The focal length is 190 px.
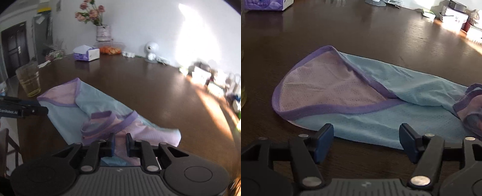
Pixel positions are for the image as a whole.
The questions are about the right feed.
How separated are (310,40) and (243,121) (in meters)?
0.213

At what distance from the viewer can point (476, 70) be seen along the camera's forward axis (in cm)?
36.1

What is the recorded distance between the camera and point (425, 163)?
0.247 ft

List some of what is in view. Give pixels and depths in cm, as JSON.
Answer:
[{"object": "dark worktop", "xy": [367, 25], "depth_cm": 44.6}]

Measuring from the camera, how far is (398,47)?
0.375 meters

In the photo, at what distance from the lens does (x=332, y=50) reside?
0.297m

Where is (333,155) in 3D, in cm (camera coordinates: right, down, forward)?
(-2.7, 5.5, 17.1)

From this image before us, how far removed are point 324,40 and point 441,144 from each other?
315 millimetres

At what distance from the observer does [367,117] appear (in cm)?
20.9

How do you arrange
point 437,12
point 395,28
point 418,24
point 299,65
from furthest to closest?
point 437,12 → point 418,24 → point 395,28 → point 299,65

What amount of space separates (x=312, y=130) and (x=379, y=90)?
0.103 metres

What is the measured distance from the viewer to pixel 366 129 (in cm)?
19.6

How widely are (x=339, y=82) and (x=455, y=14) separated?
605mm

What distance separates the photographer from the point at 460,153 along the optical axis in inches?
3.49

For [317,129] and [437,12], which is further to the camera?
[437,12]

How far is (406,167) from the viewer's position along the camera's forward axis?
17.0cm

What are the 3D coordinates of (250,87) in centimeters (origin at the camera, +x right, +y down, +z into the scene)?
(-14.8, -1.2, 21.8)

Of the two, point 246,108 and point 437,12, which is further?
point 437,12
